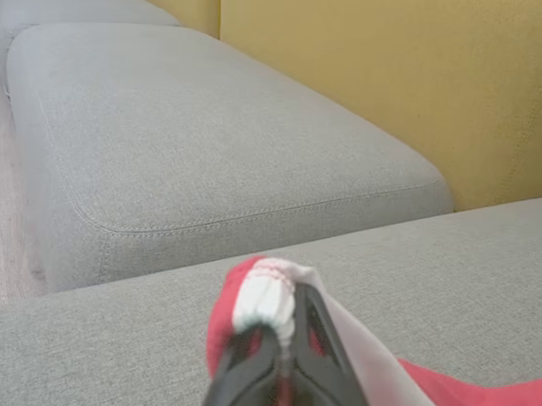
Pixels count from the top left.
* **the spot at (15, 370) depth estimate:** 0.264m
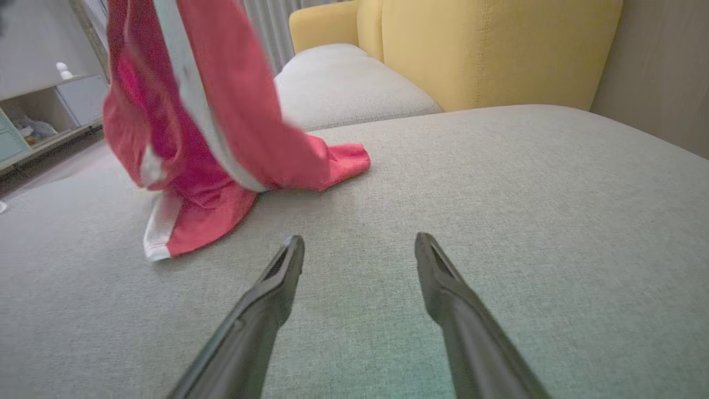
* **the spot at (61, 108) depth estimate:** 2.000m
